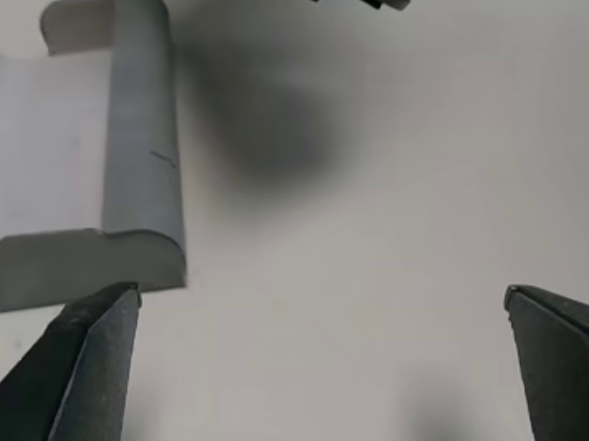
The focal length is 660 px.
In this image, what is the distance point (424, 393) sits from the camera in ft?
0.531

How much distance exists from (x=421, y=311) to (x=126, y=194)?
90 mm

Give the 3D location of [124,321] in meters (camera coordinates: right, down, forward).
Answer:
(-0.030, 0.018, 0.114)

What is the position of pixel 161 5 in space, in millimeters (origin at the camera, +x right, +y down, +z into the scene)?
(-57, -92, 274)

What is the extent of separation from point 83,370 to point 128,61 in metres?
0.167

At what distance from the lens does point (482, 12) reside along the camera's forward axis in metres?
0.301

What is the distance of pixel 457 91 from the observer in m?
0.256

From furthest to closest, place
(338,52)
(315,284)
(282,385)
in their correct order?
(338,52)
(315,284)
(282,385)

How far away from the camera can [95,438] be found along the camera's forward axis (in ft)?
0.304

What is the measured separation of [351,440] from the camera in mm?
154

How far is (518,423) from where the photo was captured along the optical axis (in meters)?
0.155

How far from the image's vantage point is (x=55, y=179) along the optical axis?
0.749ft

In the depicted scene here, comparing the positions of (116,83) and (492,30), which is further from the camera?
(492,30)

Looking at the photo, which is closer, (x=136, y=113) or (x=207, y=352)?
(x=207, y=352)

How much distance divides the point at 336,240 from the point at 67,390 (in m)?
0.127

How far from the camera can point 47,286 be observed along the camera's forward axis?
7.26 inches

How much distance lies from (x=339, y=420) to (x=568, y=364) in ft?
0.232

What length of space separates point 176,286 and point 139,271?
0.47 inches

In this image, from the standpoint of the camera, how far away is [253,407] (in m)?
0.161

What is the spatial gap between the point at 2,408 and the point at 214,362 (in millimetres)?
94

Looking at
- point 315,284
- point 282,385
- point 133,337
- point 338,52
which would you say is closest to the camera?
point 133,337

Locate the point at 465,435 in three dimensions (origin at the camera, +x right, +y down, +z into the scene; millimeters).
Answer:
(40, 51, 153)

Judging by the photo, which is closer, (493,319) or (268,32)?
(493,319)
